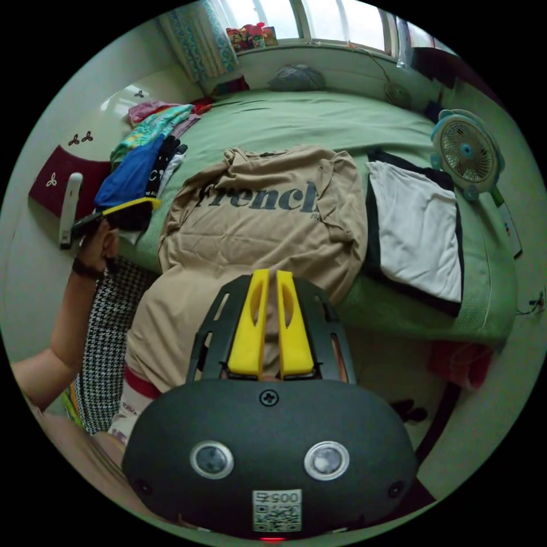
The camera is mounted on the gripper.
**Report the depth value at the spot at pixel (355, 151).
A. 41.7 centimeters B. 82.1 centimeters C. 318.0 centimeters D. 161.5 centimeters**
A

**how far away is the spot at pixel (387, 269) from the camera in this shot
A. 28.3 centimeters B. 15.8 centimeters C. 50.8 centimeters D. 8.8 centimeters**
A

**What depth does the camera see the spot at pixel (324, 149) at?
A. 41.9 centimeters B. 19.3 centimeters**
A

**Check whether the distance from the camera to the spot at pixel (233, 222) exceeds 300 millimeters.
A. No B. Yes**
B

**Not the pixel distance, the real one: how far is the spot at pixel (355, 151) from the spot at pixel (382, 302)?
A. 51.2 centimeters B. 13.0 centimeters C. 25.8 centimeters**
A

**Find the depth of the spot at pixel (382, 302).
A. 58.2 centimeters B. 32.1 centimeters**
B

